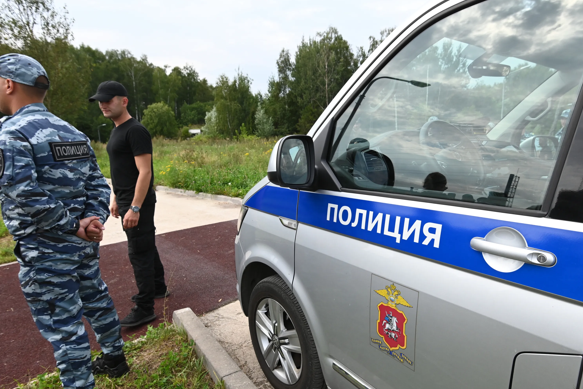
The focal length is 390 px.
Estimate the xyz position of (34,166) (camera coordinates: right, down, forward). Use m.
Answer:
(-1.35, -0.14, 2.23)

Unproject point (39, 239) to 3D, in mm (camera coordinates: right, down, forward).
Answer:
(-1377, 255, 2289)

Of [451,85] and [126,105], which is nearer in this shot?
[451,85]

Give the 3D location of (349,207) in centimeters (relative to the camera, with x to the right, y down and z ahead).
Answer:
(26, 6, 173)

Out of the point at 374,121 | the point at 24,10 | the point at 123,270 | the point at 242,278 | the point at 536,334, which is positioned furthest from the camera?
the point at 24,10

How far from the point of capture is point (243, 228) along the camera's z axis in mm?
2688

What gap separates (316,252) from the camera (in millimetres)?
1893

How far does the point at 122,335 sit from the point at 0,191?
5.94 feet

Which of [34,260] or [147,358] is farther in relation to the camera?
[147,358]

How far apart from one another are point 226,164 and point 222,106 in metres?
35.8

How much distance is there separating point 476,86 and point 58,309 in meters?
2.47

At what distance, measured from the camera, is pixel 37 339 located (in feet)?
11.9

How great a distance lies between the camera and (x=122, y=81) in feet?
260

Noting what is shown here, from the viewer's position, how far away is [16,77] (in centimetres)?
237

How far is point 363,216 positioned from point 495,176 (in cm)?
55

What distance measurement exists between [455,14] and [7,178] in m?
2.23

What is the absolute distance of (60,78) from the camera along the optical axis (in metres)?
25.5

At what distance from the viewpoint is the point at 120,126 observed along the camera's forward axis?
3.64 metres

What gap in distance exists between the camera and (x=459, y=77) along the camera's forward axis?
153 centimetres

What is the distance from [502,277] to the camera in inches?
42.6

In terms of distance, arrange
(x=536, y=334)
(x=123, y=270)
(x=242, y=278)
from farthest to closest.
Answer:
(x=123, y=270) → (x=242, y=278) → (x=536, y=334)

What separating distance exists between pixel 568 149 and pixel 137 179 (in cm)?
338

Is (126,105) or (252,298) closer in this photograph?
(252,298)
